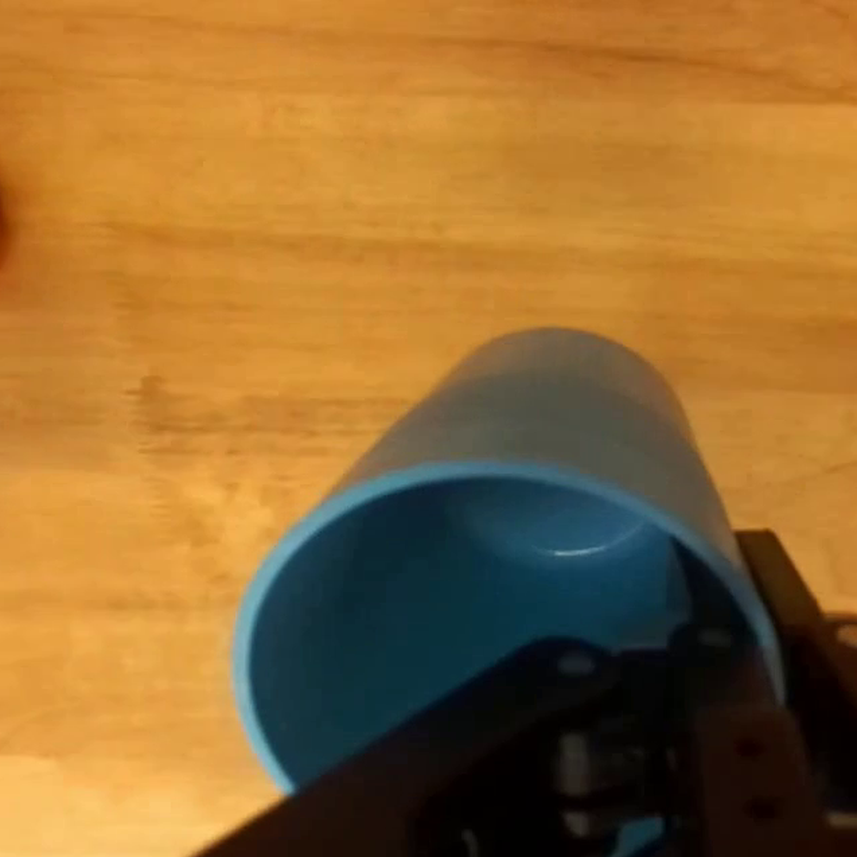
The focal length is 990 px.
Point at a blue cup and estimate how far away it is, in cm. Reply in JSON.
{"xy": [501, 533], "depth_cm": 22.0}
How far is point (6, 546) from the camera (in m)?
0.316
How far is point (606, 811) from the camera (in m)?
0.123
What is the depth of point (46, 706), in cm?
35.2
